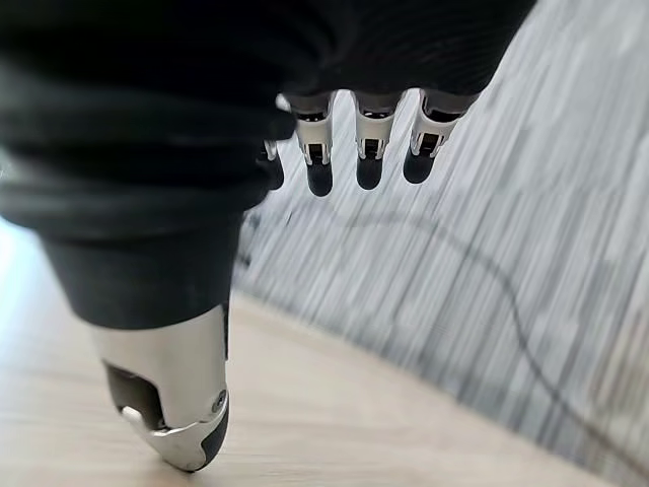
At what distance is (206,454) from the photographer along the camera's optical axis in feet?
0.353

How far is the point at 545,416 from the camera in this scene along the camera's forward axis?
1.876 feet

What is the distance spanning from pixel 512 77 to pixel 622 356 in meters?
0.853

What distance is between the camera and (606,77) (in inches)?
30.40

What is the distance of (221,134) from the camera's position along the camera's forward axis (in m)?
0.047

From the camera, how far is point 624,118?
2.304 ft

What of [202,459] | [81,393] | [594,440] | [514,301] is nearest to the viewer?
[202,459]

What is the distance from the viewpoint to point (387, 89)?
0.065 meters

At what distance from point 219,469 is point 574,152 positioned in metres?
0.961

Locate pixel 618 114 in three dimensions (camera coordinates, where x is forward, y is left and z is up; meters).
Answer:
(0.716, -0.707, 0.331)

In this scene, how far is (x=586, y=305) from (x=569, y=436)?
0.236 m

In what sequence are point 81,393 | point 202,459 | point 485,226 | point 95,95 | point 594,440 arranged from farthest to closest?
point 485,226 → point 594,440 → point 81,393 → point 202,459 → point 95,95

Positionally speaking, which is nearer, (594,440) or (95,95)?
(95,95)

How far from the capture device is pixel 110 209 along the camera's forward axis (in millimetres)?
42

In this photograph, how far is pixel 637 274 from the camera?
0.569 m

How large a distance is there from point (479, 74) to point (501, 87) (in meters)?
1.199

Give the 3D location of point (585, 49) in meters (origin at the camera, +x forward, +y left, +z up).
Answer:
(0.850, -0.753, 0.570)

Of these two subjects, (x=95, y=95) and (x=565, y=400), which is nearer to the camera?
(x=95, y=95)

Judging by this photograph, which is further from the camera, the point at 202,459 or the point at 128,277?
the point at 202,459

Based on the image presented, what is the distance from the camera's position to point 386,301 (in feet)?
3.013

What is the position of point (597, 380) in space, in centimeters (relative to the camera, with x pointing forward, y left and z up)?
(54.5, -49.8, -20.8)

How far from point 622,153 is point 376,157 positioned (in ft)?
2.716

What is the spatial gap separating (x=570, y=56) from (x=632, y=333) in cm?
78.4
